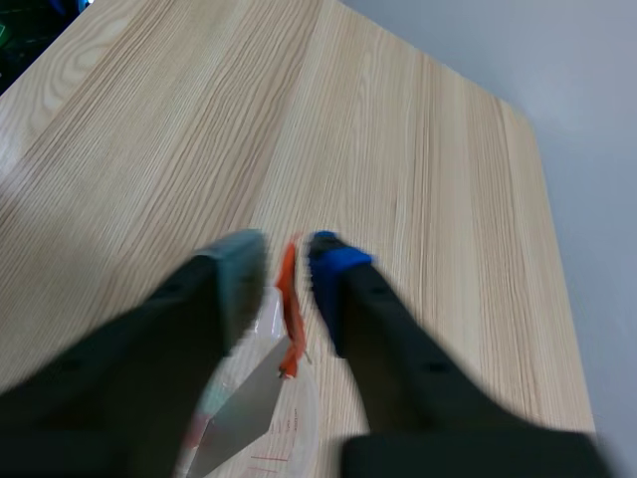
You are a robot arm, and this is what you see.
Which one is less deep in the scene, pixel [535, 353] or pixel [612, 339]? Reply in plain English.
Comparing how far pixel [535, 353] and pixel [612, 339] are from the camera, the nearer is pixel [535, 353].
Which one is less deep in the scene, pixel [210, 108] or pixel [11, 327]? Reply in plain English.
Comparing how far pixel [210, 108] and pixel [11, 327] are from the camera, the nearer is pixel [11, 327].
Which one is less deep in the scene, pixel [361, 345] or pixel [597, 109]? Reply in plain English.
Comparing how far pixel [361, 345] and pixel [597, 109] are from the camera, the nearer is pixel [361, 345].
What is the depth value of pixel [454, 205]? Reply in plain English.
The estimated depth of pixel [454, 205] from the camera is 45.7 centimetres.
